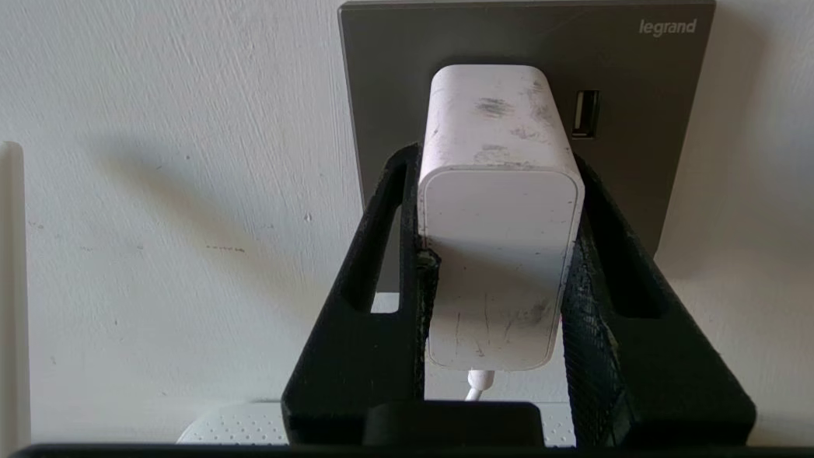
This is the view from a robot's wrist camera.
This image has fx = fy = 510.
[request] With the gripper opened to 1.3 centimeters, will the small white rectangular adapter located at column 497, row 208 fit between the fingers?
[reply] Nope
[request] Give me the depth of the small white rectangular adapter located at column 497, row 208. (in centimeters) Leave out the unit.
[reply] 8.4
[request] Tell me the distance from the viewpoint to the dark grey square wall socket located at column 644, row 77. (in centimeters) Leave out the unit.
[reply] 11.2
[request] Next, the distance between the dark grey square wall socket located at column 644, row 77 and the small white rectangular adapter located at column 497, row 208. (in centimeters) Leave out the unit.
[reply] 5.3
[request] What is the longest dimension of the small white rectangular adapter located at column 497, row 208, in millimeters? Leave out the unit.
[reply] 65
